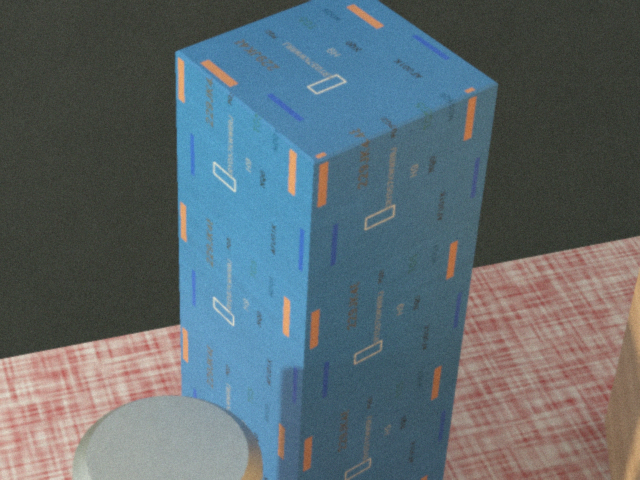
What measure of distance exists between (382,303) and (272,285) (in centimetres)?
3.7

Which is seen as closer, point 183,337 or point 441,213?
point 441,213

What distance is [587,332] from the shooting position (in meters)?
0.684

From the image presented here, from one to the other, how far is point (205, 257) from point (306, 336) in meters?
0.054

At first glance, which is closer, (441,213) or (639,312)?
(441,213)

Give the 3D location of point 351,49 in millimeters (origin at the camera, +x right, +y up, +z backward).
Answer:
(10, 59, -490)

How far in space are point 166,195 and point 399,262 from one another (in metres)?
0.595

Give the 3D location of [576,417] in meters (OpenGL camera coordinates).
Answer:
(0.104, -0.072, -0.645)

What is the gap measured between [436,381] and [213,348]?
0.257ft

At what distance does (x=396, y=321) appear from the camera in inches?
20.32

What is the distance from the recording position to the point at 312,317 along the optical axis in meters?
0.485

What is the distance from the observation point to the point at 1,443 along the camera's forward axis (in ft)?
2.038

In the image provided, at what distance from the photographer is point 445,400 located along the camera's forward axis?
56.4 centimetres

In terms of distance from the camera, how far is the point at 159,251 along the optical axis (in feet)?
3.635

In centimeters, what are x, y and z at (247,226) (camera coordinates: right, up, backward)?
(-2.2, 0.4, -49.1)

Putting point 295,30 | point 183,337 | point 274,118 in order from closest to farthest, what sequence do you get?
point 274,118 < point 295,30 < point 183,337

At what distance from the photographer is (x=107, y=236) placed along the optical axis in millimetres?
1084

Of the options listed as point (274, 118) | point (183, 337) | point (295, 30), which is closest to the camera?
point (274, 118)

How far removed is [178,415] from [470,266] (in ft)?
0.404

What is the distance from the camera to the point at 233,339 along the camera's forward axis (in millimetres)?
529

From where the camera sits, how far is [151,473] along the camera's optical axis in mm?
436

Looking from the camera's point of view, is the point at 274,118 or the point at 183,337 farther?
the point at 183,337
